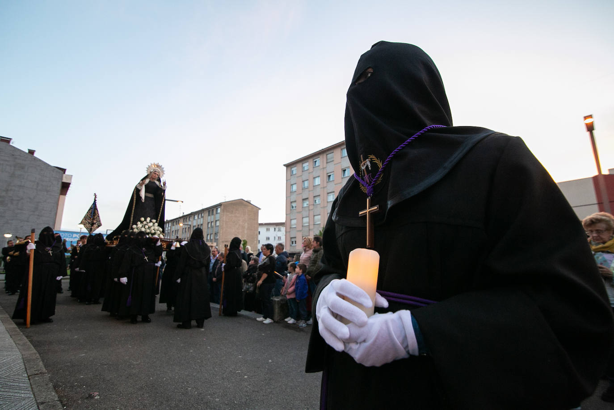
Can you estimate how long the white candle is? [metres] About 0.130 m
In the real world, how wide is the black hood at (393,124)? [metres] About 0.327 m
Can I get the width of the purple rope cord? [metres] About 0.009 m
